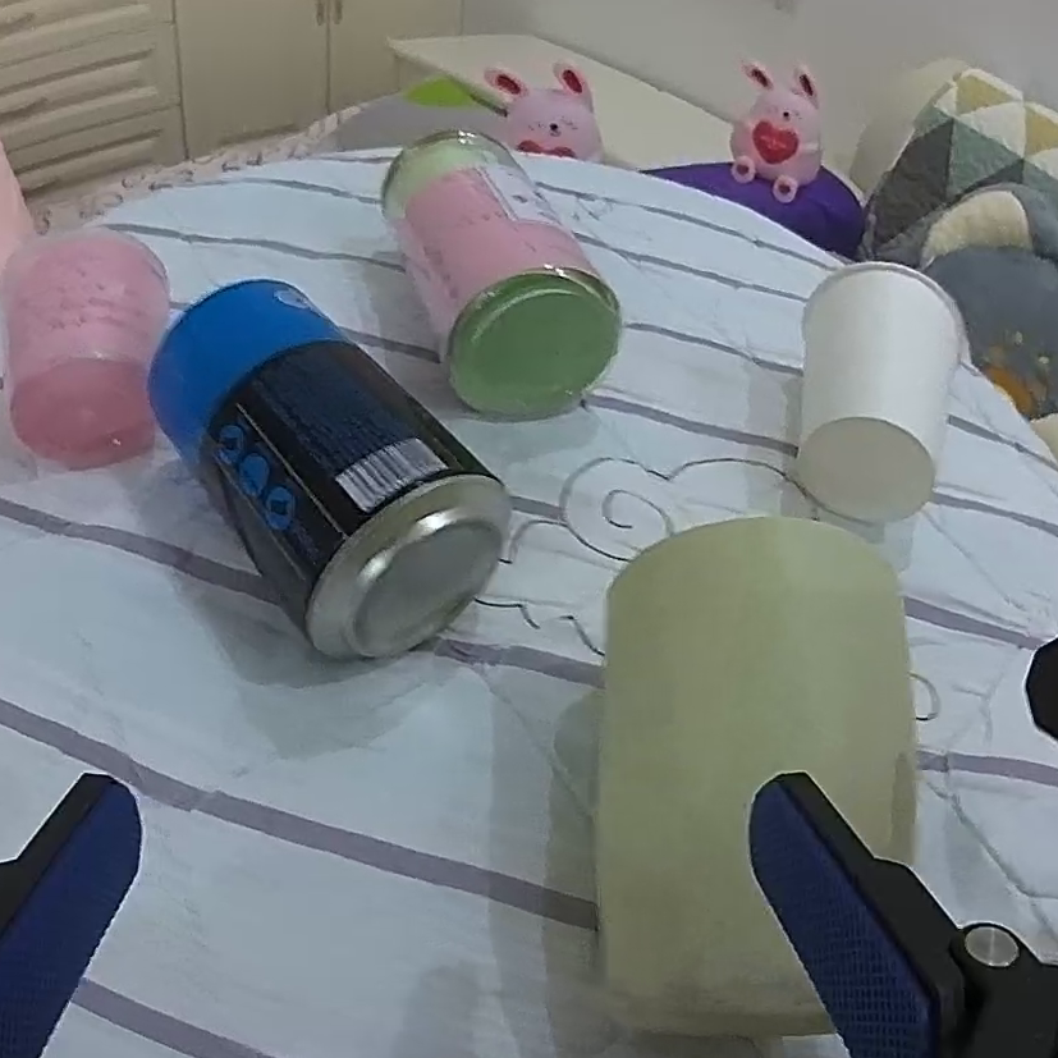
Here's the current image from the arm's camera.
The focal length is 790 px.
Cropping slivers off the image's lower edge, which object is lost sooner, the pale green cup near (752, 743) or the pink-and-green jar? the pale green cup
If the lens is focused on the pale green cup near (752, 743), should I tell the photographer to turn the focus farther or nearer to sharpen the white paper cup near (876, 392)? farther
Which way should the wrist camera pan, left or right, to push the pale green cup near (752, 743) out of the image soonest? left
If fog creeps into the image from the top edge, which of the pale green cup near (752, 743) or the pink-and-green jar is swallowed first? the pink-and-green jar
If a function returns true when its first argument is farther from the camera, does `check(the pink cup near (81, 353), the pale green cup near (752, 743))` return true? yes
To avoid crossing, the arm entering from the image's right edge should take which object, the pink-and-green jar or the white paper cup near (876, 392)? the white paper cup
